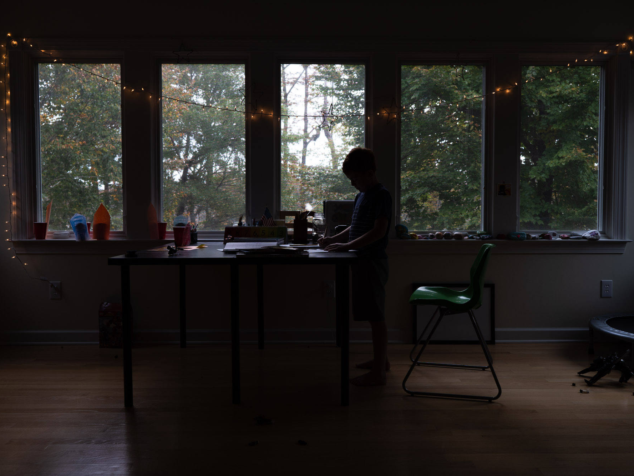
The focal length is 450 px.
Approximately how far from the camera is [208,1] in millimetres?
3397

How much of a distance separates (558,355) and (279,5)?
327 centimetres

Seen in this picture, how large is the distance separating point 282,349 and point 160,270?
112 centimetres

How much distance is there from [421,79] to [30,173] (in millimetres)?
3110

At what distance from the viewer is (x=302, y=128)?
11.7 ft

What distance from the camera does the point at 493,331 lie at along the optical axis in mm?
3522

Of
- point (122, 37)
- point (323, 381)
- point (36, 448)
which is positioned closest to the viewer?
point (36, 448)

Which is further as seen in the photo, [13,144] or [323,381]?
[13,144]

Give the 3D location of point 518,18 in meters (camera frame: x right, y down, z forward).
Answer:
(1.54, -1.68, 3.48)

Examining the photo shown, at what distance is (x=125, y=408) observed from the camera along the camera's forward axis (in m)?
2.30

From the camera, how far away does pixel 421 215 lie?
3.62m

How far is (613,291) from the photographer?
11.7 feet

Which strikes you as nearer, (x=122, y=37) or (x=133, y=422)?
(x=133, y=422)

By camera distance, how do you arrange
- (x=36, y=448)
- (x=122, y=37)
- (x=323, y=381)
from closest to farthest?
(x=36, y=448)
(x=323, y=381)
(x=122, y=37)

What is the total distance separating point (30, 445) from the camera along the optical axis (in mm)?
1927

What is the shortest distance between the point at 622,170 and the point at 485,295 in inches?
56.8

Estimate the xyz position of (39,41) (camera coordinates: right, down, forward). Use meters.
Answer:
(-2.07, -1.46, 3.37)

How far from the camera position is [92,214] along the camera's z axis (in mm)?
3572

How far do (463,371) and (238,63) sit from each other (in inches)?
108

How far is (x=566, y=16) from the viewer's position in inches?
137

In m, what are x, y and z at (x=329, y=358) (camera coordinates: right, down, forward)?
(0.09, 0.83, 3.12)

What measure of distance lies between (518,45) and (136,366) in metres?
3.61
